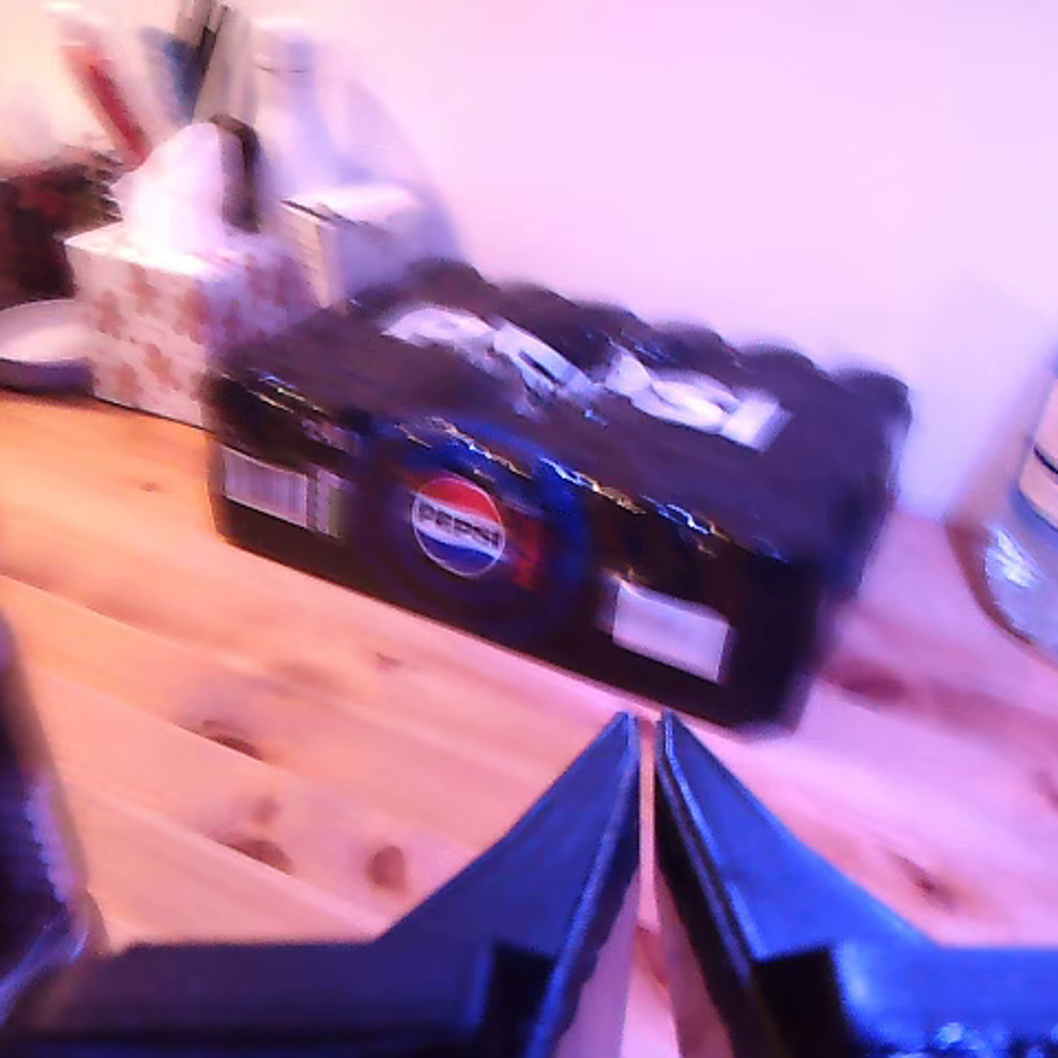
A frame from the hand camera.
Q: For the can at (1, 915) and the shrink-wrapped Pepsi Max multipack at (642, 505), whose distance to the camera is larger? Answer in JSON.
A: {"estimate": "shrink-wrapped Pepsi Max multipack"}
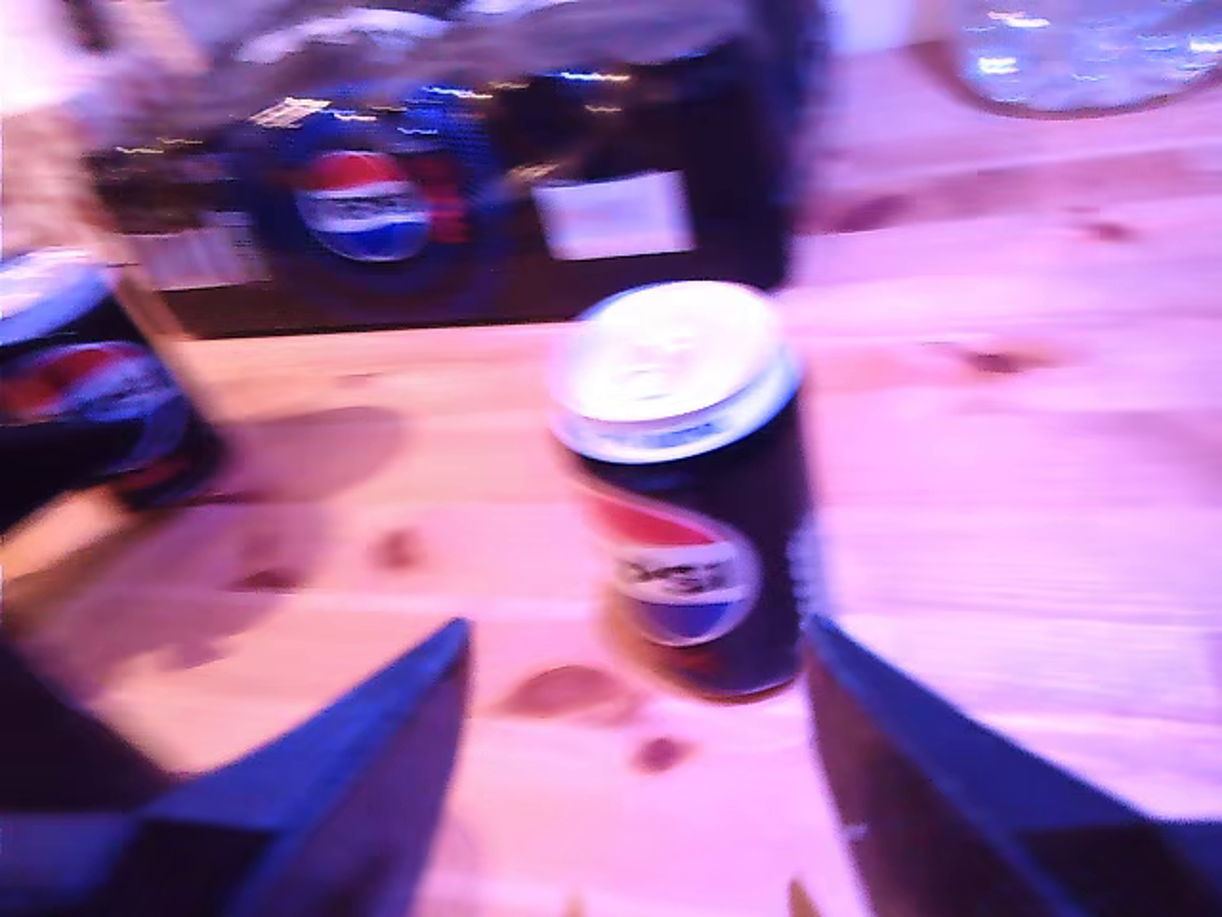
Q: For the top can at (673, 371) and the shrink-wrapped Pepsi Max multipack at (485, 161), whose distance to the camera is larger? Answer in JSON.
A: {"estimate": "shrink-wrapped Pepsi Max multipack"}
